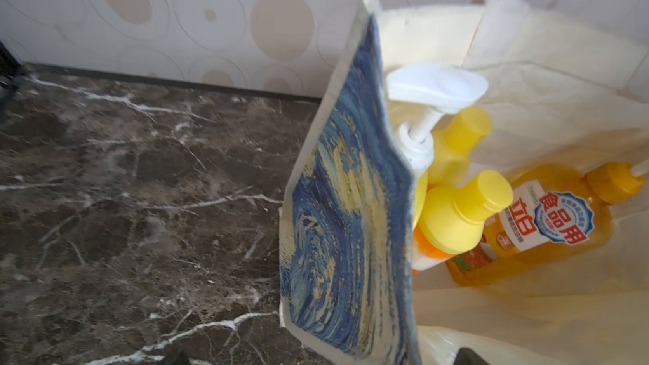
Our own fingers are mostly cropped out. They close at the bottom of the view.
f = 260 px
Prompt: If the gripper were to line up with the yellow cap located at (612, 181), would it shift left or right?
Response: Right

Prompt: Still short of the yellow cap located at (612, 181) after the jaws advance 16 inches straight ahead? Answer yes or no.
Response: No

